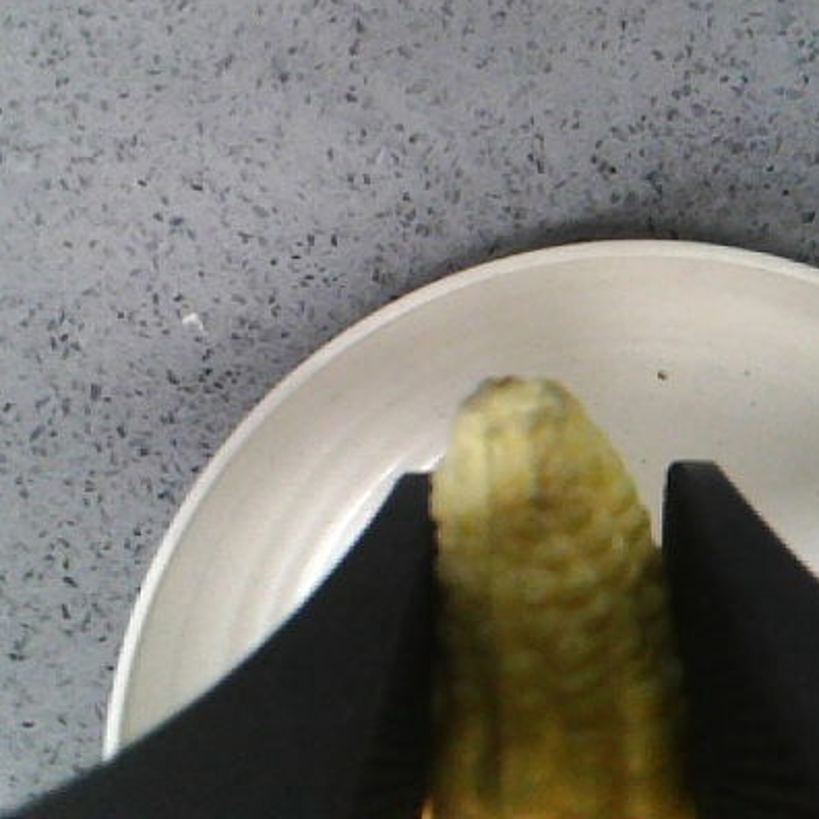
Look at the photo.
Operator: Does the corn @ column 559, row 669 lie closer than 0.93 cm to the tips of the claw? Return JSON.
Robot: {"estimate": false}
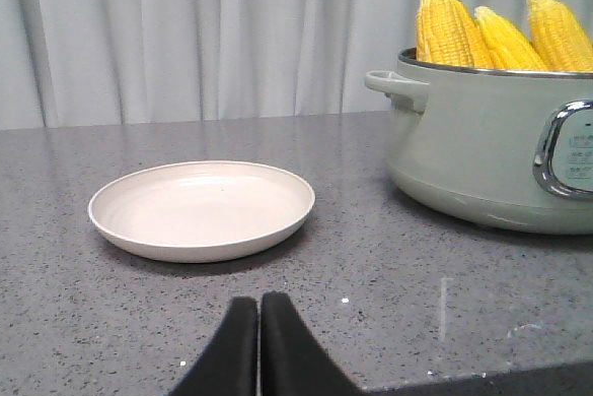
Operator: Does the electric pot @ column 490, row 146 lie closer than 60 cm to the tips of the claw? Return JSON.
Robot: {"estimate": true}
